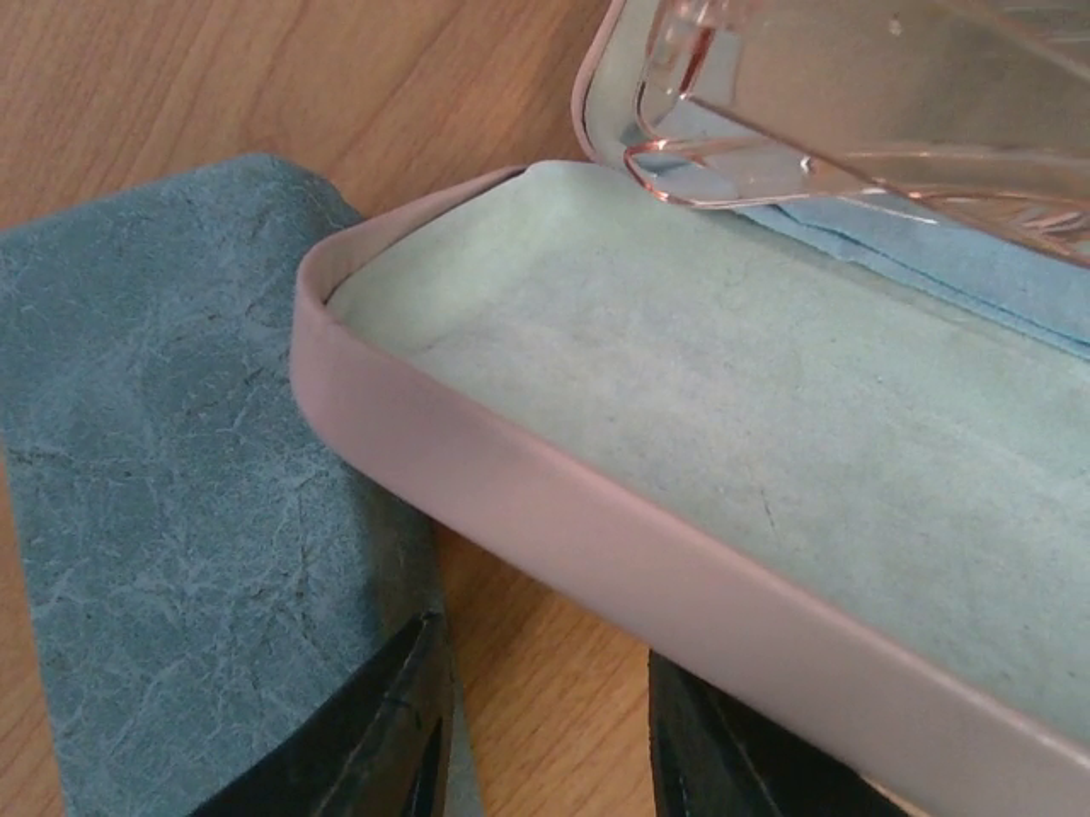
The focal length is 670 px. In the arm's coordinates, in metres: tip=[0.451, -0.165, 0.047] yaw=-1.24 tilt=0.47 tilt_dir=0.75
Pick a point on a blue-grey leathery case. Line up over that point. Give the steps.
Blue-grey leathery case: at (172, 513)
Where the gripper would land: (585, 589)
Error right in the image ≈ -0.062 m
Error up in the image ≈ 0.018 m
Image right, in the arm's axes = (cos(yaw), sin(yaw)) = (cos(-1.24), sin(-1.24)) = (0.325, -0.946)
Image up, in the arm's axes = (-sin(yaw), cos(yaw)) = (0.946, 0.325)
Move = error right × image right + error up × image up = -0.062 × (0.325, -0.946) + 0.018 × (0.946, 0.325) = (-0.003, 0.065) m
New position = tip + move = (0.451, -0.165) + (-0.003, 0.065) = (0.448, -0.100) m
Length of the move = √((-0.003)² + 0.065²) = 0.065 m
Lined up to begin with (within 0.02 m)? 0.065 ≥ 0.02, so no
